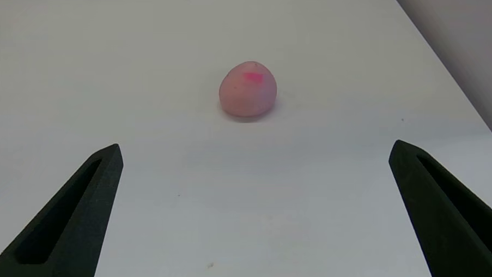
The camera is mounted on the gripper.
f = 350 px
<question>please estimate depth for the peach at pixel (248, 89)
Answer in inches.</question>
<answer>Approx. 14.2 inches.</answer>
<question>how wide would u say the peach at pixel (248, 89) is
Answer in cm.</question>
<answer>Approx. 6.2 centimeters.</answer>
